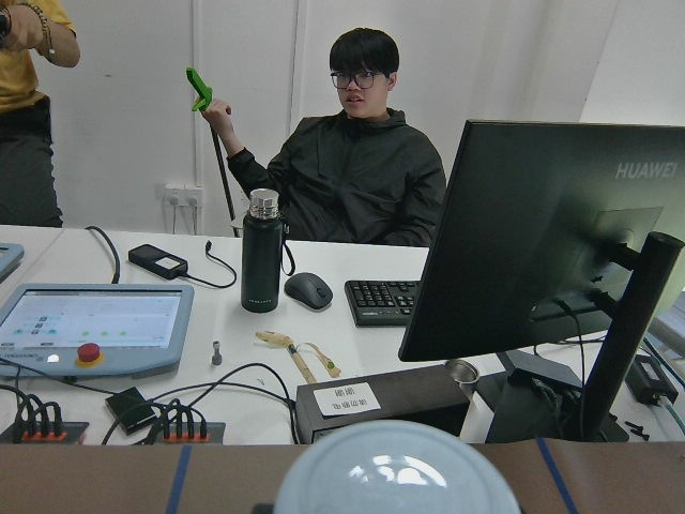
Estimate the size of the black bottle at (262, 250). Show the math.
Real size ~ 22.9 cm
Edges: (261, 312), (264, 189)
Apparent size = sqrt((264 - 261)**2 + (312 - 189)**2) = 123 px
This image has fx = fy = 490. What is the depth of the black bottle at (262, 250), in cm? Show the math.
Depth = focal length * real size / apparent size = 490 * 22.9 / 123 = 91.2 cm
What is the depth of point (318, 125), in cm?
153.9
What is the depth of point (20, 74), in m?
1.34
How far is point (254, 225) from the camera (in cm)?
83.9
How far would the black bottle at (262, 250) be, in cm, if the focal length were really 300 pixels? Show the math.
Depth = focal length * real size / apparent size = 300 * 22.9 / 123 = 55.9 cm
